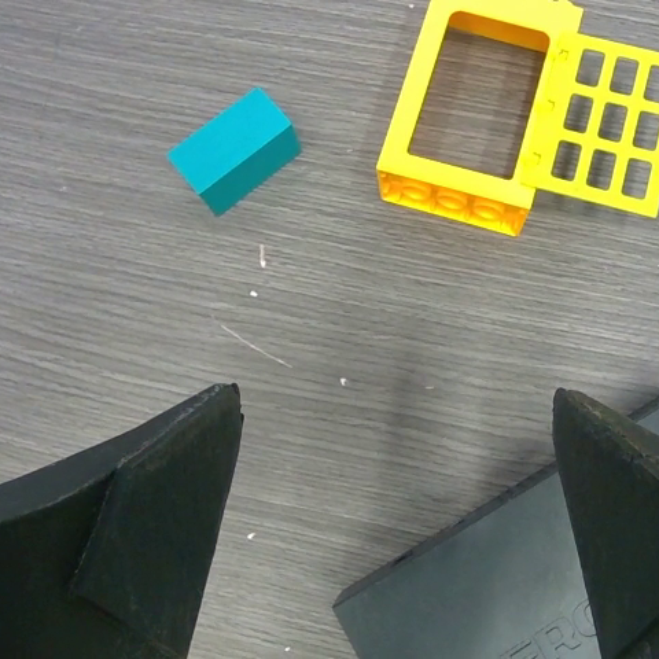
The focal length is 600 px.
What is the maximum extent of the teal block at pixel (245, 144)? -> 1.9 in
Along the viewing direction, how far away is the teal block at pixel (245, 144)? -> 9.8 in
